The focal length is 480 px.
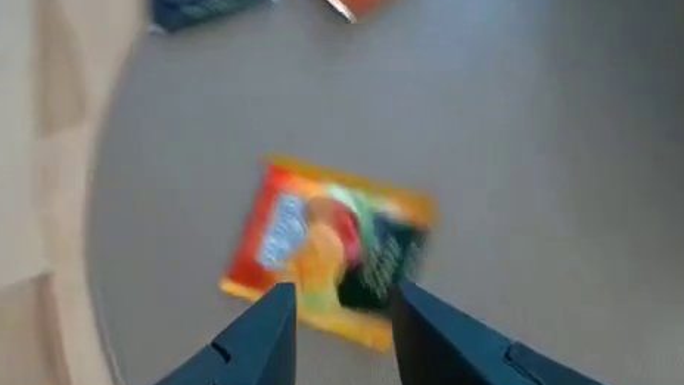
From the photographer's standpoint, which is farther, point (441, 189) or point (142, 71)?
point (142, 71)

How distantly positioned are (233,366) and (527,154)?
0.573 ft

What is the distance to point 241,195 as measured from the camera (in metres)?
0.218

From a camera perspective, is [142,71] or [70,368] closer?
[70,368]

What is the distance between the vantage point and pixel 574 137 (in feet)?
0.679

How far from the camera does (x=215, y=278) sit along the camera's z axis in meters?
0.209

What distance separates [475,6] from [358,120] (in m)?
0.075

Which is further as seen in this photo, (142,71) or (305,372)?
(142,71)

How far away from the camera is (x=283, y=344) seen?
7.8 centimetres

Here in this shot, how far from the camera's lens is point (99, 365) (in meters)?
0.205

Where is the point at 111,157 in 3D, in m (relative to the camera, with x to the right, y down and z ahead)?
(-0.115, -0.018, 0.232)

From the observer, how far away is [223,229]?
21.5 cm

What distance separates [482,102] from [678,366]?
0.411ft

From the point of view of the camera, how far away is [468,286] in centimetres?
19.6

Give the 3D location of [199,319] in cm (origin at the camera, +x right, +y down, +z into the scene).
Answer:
(-6.3, 5.6, 20.5)

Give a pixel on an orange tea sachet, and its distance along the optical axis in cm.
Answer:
(332, 251), 20.0 cm

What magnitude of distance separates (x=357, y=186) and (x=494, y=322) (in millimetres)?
78

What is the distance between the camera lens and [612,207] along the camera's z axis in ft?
0.649
